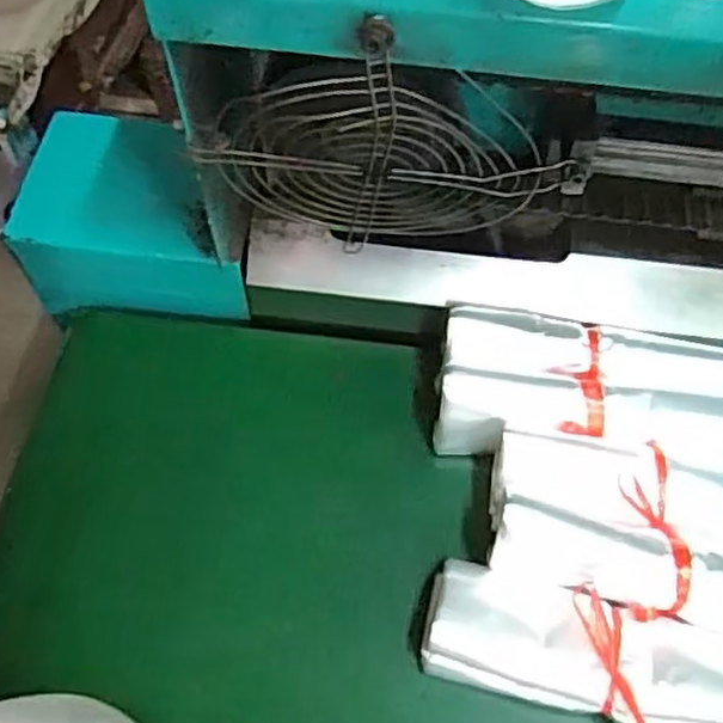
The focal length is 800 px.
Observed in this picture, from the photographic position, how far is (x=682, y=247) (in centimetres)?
54.6

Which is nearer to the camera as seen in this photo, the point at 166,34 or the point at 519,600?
the point at 166,34

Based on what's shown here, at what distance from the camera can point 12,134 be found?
3.193ft

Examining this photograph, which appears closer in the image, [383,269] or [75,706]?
[75,706]

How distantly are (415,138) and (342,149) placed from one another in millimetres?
40

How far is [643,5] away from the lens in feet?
1.034

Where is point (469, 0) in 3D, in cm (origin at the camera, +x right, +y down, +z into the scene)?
(4.6, -15.5, 32.1)

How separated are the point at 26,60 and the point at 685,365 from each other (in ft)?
2.575

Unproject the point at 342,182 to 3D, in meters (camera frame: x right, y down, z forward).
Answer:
(-0.011, -0.103, 0.446)

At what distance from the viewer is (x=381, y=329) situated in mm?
614

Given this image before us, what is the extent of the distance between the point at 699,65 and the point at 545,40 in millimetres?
68

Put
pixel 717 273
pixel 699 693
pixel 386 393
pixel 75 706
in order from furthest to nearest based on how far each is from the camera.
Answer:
pixel 386 393 → pixel 717 273 → pixel 699 693 → pixel 75 706

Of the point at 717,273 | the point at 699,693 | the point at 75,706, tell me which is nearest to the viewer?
the point at 75,706

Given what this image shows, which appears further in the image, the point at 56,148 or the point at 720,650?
the point at 56,148

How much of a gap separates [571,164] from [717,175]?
8.5cm

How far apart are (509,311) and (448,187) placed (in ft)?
0.467

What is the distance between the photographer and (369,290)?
1.859 ft

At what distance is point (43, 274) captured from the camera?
596 mm

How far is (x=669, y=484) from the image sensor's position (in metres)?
0.524

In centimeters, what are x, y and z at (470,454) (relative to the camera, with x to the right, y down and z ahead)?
(7.7, 6.2, 56.7)

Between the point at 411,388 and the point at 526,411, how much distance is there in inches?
3.82

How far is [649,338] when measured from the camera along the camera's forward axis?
554 mm

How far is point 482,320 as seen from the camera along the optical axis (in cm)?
54.9
